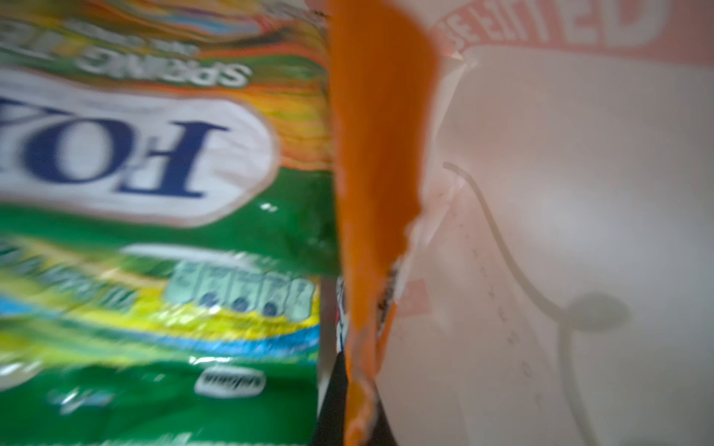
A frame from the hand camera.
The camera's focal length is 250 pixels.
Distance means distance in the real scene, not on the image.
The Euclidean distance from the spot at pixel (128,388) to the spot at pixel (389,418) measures 13.7 centimetres.
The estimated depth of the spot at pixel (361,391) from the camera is 7.2 centimetres.
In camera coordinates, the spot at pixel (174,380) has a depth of 9.2 centimetres.
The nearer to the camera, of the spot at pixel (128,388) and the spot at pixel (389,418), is the spot at pixel (128,388).
